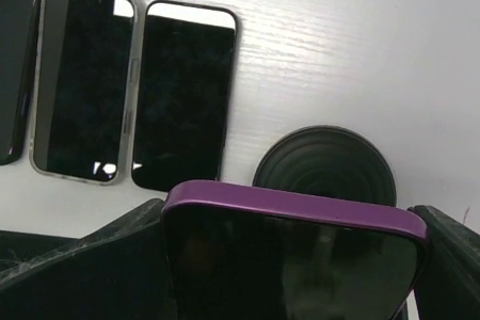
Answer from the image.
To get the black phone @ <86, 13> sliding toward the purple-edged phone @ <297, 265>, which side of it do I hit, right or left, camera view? left
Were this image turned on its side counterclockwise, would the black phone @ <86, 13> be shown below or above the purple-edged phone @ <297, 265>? below
